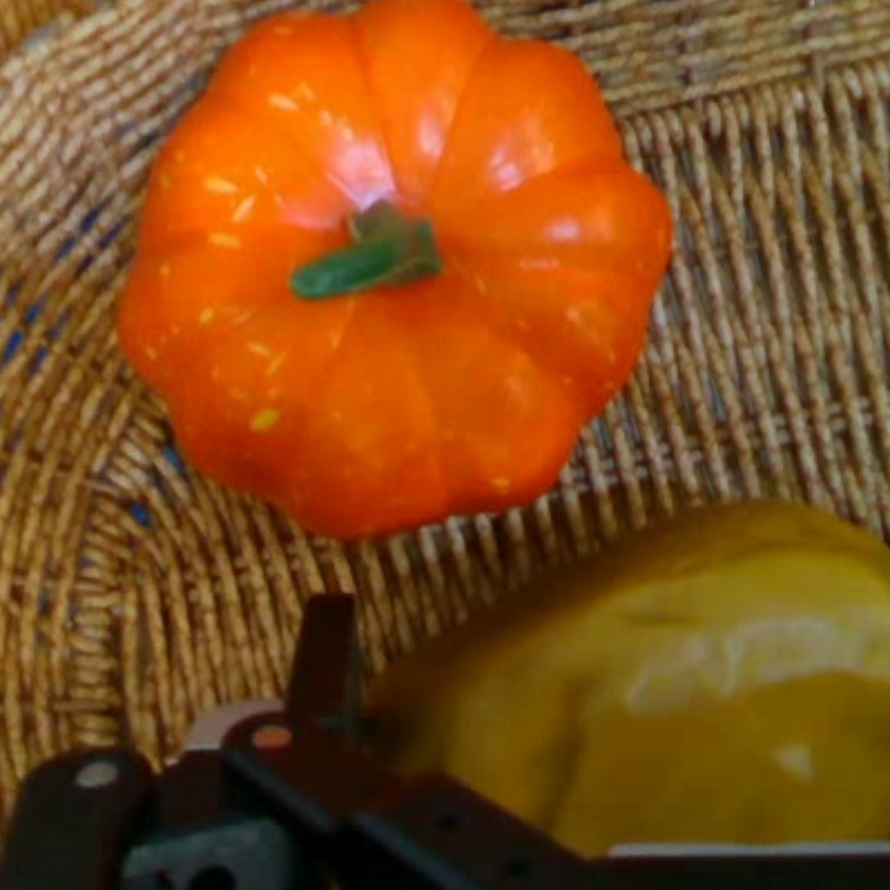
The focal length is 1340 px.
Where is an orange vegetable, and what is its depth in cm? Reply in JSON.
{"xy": [402, 239], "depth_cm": 17.7}
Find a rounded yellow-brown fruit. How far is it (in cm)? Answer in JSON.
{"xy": [734, 676], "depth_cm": 17.4}
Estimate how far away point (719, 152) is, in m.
0.240
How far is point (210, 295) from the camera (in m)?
0.184
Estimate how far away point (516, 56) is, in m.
0.193
